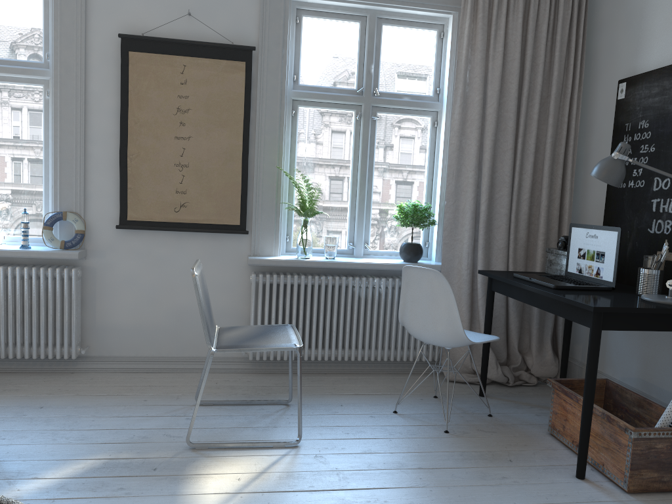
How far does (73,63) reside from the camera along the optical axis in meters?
3.38

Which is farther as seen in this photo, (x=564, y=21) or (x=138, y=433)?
(x=564, y=21)

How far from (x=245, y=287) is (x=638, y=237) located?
2.31 meters

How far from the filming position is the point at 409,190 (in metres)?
3.94

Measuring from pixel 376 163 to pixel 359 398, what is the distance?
1543mm

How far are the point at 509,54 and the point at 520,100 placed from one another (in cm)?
29

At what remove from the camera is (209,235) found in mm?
3638

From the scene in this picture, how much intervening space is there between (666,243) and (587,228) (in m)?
0.43

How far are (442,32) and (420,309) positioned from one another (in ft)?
6.43

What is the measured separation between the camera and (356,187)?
3855 millimetres

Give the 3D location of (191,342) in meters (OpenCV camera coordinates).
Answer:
(-0.92, 0.51, 3.70)

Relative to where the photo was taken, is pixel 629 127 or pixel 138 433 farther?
pixel 629 127

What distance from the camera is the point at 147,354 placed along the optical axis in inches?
144

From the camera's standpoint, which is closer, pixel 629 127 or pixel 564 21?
pixel 629 127

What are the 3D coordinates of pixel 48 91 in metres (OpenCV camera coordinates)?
(-1.71, -1.02, 3.47)

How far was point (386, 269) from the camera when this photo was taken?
3.66 meters

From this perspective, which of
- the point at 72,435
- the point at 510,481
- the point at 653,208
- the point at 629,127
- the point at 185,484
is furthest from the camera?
the point at 629,127

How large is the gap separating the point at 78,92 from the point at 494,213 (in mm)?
2613

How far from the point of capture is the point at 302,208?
11.8 ft

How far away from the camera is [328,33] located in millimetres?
3732

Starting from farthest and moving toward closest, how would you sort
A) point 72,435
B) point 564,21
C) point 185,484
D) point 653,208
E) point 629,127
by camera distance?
point 564,21 → point 629,127 → point 653,208 → point 72,435 → point 185,484

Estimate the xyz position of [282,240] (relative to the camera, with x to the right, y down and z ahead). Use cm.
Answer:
(-35, -14, 379)

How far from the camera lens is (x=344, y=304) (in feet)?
12.5
